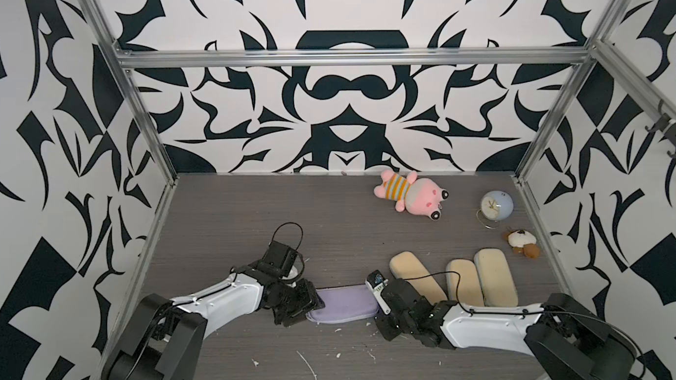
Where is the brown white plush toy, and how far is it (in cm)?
(521, 242), 103.5 cm
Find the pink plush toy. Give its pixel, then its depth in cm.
(422, 196), 109.1 cm
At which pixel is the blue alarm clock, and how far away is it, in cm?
(497, 205), 104.5 cm
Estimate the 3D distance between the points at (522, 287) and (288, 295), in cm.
63.7
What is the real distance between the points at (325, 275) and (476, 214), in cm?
49.7
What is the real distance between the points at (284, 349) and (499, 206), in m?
0.696
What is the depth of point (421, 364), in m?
0.851
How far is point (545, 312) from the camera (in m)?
0.510
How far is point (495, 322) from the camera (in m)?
0.552
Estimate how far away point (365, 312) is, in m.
0.876
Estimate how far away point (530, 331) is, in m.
0.485
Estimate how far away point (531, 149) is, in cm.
117.5
